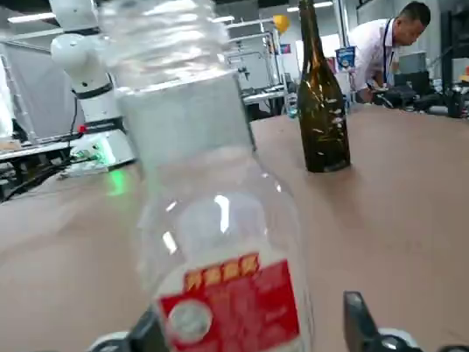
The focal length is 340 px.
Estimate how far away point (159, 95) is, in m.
0.10
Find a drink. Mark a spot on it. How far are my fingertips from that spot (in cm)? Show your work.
Where the fingertips would meet: at (262, 298), depth ≈ 15.6 cm
Drink: at (319, 95), depth ≈ 58.3 cm
Forward = object depth - fingertip depth = 58.3 - 15.6 = 42.7 cm
Right of the fingertips ≈ 7.5 cm
Down from the fingertips ≈ -20.0 cm
Distance = sqrt(forward^2 + right^2 + down^2) = sqrt(42.7^2 + 7.5^2 + (-20.0)^2) = 47.7 cm
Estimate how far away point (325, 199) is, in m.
0.48
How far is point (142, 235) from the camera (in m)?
0.10
